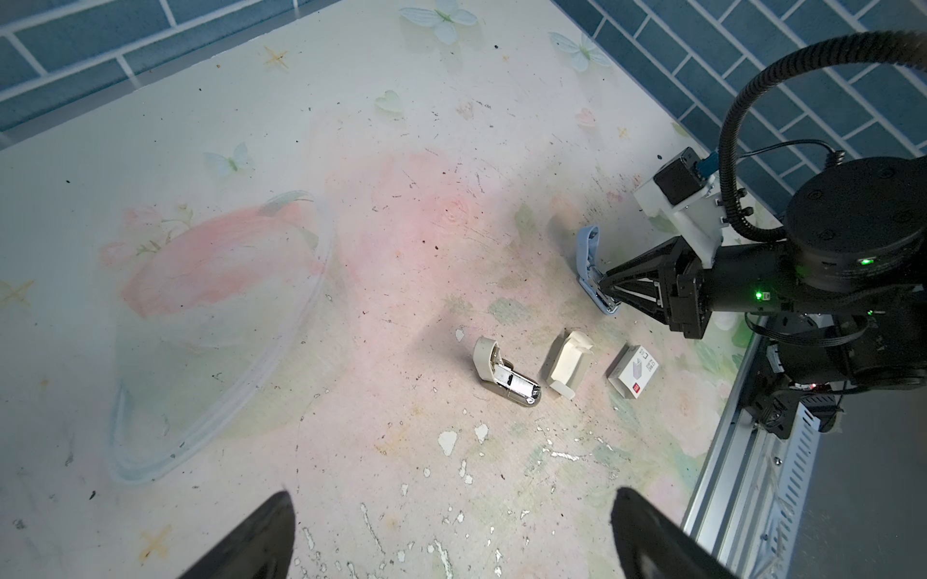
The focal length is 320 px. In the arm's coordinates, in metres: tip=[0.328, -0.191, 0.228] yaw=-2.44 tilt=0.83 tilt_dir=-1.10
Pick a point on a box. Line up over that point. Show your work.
Box: at (635, 368)
Spot straight below the gripper: (388, 460)
Error right in the image ≈ 0.271 m
Error up in the image ≈ 0.085 m
Image right, in the arm's axes = (cos(yaw), sin(yaw)) = (cos(-2.44), sin(-2.44)) = (-0.764, -0.645)
Image up, in the arm's axes = (-sin(yaw), cos(yaw)) = (0.645, -0.764)
Move = error right × image right + error up × image up = 0.271 × (-0.764, -0.645) + 0.085 × (0.645, -0.764) = (-0.152, -0.240) m
New position = tip + move = (0.328, -0.191) + (-0.152, -0.240) = (0.176, -0.431) m
Length of the move = √((-0.152)² + (-0.240)²) = 0.284 m
Lined up before moving (within 0.02 m)? 0.284 ≥ 0.02, so no
